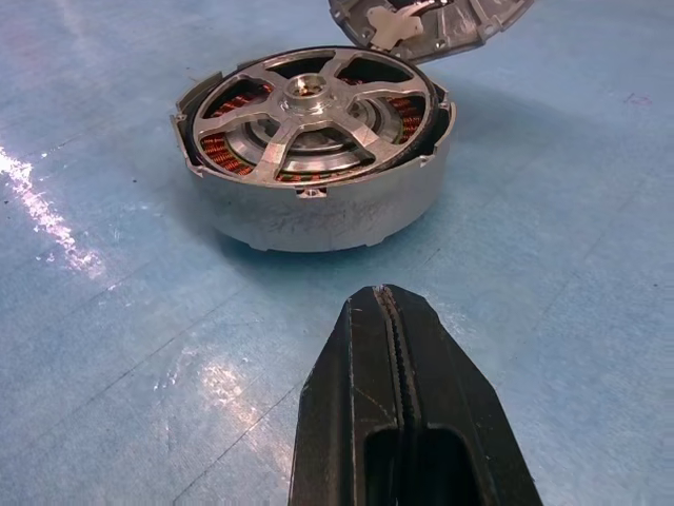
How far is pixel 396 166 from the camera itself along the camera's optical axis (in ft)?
0.43

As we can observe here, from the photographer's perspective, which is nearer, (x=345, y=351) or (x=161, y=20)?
(x=345, y=351)

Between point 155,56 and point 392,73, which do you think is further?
point 155,56

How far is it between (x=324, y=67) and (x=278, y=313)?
9.7 cm

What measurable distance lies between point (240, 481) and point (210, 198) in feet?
0.26

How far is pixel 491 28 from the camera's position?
0.497 feet

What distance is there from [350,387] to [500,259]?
3.72 inches

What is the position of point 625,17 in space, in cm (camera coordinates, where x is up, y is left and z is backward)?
(15.6, -19.2, -27.2)

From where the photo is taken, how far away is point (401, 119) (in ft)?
0.48

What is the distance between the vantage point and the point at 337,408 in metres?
0.06

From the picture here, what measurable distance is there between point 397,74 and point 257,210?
82 millimetres

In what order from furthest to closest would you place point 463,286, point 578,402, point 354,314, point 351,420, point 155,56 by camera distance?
point 155,56, point 463,286, point 578,402, point 354,314, point 351,420

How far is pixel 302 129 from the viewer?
5.56 inches

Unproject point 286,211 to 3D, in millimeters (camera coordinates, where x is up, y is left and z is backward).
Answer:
(12, 13, -121)

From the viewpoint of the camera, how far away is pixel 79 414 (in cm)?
11.1

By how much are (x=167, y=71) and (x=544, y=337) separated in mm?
255

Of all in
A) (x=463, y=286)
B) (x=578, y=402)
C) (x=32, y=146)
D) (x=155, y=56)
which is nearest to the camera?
(x=578, y=402)

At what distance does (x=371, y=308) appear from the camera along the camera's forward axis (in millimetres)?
83

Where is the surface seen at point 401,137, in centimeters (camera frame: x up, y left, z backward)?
(3.9, -2.3, -14.0)

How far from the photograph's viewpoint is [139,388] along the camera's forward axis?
0.12 meters

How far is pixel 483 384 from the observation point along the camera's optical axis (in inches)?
2.65

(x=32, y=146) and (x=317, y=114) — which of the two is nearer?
(x=317, y=114)

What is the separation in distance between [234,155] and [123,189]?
0.229 ft
